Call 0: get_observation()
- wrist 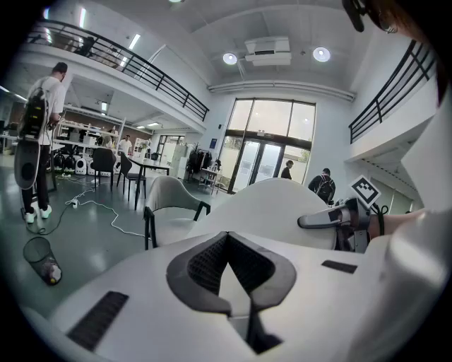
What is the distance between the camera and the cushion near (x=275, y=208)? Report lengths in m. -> 0.20
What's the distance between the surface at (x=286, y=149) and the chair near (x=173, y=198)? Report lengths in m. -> 4.00
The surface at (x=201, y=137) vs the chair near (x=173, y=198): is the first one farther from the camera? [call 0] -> yes
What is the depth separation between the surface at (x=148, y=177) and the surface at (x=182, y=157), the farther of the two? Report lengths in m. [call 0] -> 1.34
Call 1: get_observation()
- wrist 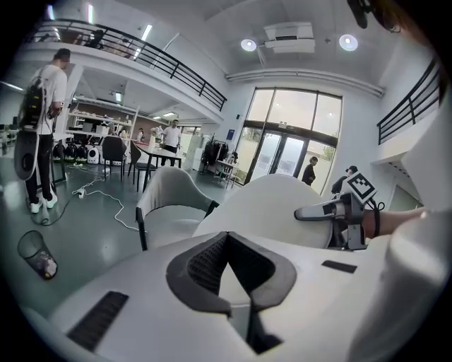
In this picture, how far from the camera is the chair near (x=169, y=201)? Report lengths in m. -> 0.69
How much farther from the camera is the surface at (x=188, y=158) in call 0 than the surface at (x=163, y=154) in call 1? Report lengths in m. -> 2.81
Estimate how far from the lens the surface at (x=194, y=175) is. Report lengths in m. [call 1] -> 3.90
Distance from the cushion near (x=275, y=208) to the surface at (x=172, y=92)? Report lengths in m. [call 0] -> 4.92
